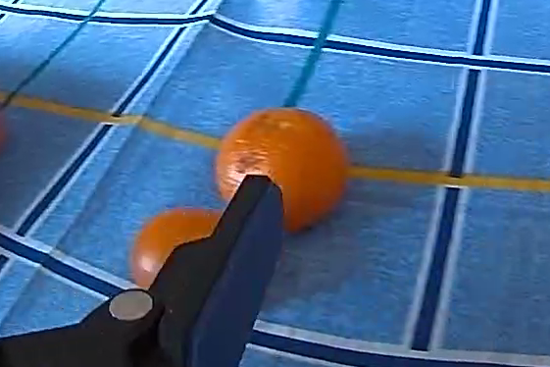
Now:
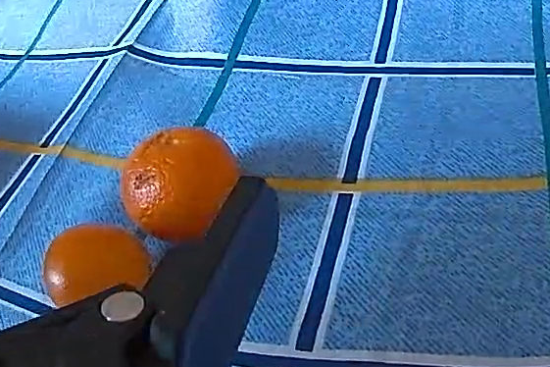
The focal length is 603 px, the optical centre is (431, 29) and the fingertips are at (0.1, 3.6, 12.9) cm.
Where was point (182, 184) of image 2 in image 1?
[292, 171]
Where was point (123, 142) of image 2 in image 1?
[207, 118]
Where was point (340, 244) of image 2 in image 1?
[451, 241]
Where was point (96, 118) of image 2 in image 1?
[176, 89]
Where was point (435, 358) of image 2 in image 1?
out of view
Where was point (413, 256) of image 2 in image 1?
[527, 257]
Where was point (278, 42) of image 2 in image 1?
[371, 25]
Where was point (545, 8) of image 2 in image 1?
out of view
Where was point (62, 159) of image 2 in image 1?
[139, 131]
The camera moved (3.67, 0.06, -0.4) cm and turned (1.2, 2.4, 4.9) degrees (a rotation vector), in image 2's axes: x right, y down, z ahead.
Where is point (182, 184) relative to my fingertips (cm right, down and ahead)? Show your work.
Match in image 1: (292, 171)
Lens distortion: too large to triangulate
Depth by eye ≈ 19.0 cm
Right of the camera ≈ -8.6 cm
Down from the camera ≈ 5.3 cm
Offset = (right, down, depth) - fingertips = (-8.6, 5.3, 19.0) - (0.1, 3.6, 12.9) = (-8.7, 1.7, 6.1) cm
Would the fingertips close on that exact spot? no
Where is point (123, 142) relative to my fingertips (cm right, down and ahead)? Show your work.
Match in image 1: (207, 118)
Lens distortion: too large to triangulate
Depth by eye ≈ 24.8 cm
Right of the camera ≈ -14.2 cm
Down from the camera ≈ 5.2 cm
Offset = (right, down, depth) - fingertips = (-14.2, 5.2, 24.8) - (0.1, 3.6, 12.9) = (-14.3, 1.6, 11.9) cm
Would the fingertips close on that exact spot? no
